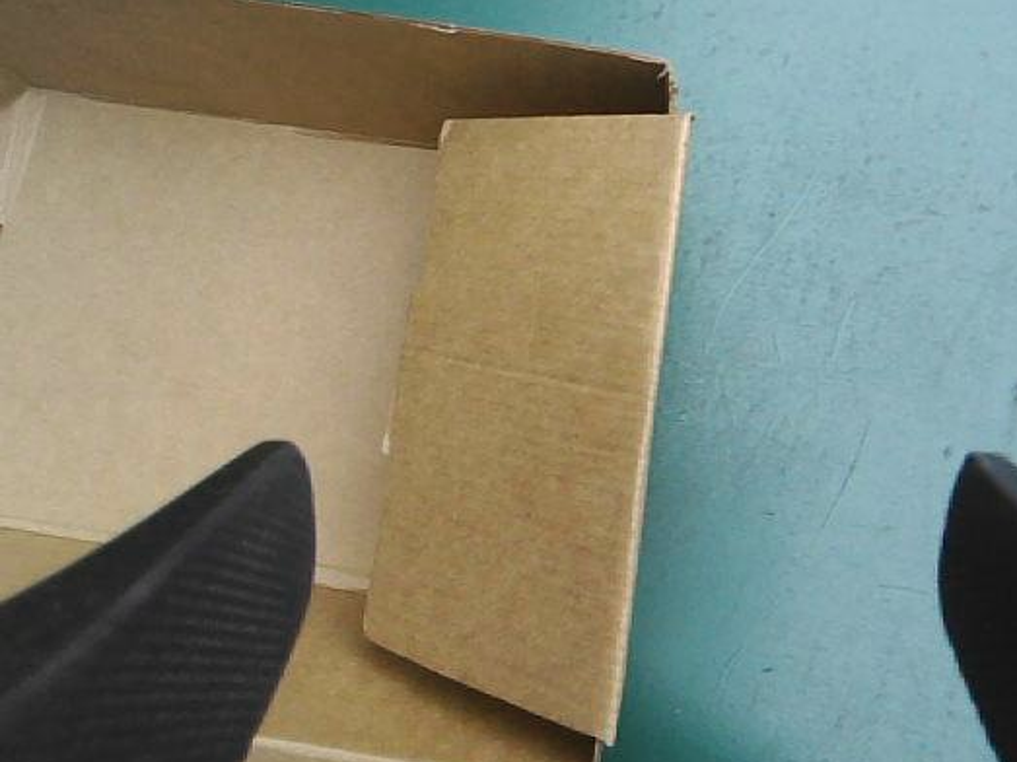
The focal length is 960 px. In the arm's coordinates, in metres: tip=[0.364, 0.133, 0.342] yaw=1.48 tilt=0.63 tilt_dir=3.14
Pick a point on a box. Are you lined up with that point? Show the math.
Box: pixel (240, 179)
Going straight down, the gripper lands at: (659, 518)
Offset right in the picture ≈ -0.178 m
Offset up in the picture ≈ 0.137 m
Picture right, in the arm's axes = (cos(yaw), sin(yaw)) = (cos(1.48), sin(1.48)) = (0.091, 0.996)
Picture up, in the arm's axes = (-sin(yaw), cos(yaw)) = (-0.996, 0.091)
Move = offset right * picture right + offset up * picture up = -0.178 * (0.091, 0.996) + 0.137 * (-0.996, 0.091) = (-0.153, -0.165) m
New position = tip + move = (0.364, 0.133) + (-0.153, -0.165) = (0.211, -0.032) m
Distance to move = sqrt((-0.153)^2 + (-0.165)^2) = 0.225 m
Lined up (within 0.02 m)? 0.225 >= 0.02, so no
